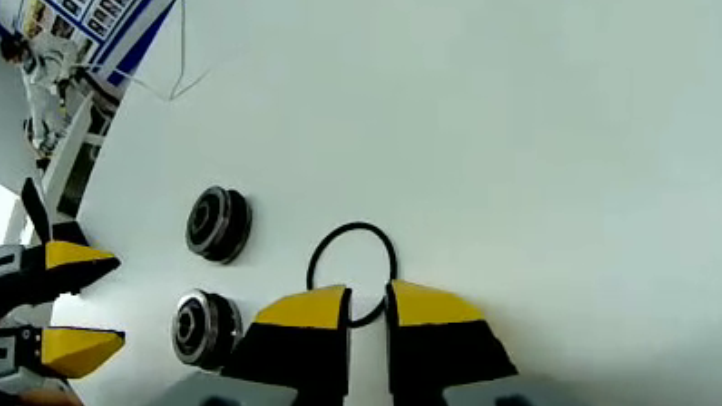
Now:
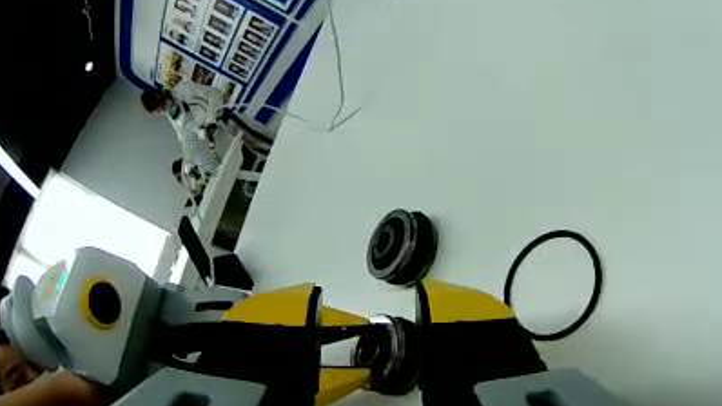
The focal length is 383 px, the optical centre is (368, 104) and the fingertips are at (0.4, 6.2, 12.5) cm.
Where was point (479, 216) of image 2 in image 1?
[290, 200]
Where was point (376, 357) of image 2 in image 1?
[191, 333]
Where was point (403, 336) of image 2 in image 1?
[217, 313]
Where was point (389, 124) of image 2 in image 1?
[221, 100]
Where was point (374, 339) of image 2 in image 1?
[190, 315]
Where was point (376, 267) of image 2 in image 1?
[193, 242]
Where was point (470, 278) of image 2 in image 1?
[279, 260]
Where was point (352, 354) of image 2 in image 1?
[174, 329]
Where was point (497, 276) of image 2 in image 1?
[302, 260]
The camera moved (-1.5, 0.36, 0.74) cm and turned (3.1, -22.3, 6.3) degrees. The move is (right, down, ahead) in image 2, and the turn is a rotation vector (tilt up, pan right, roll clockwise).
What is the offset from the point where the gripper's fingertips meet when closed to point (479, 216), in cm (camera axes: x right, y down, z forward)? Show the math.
In image 1: (290, 200)
Lens distortion: too large to triangulate
Depth by eye ≈ 17.6 cm
Right of the camera ≈ 5.4 cm
Down from the camera ≈ 5.5 cm
Offset = (right, down, depth) - fingertips = (5.4, 5.5, 17.6) - (0.4, 6.2, 12.5) = (5.0, -0.7, 5.1) cm
Between the fingers? no
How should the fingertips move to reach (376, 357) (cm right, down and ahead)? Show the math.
In image 1: (191, 333)
Lens distortion: too large to triangulate
Depth by eye ≈ 15.3 cm
Right of the camera ≈ 0.4 cm
Down from the camera ≈ 12.0 cm
Offset = (right, down, depth) - fingertips = (0.4, 12.0, 15.3) - (0.4, 6.2, 12.5) = (0.0, 5.8, 2.8) cm
Between the fingers? no
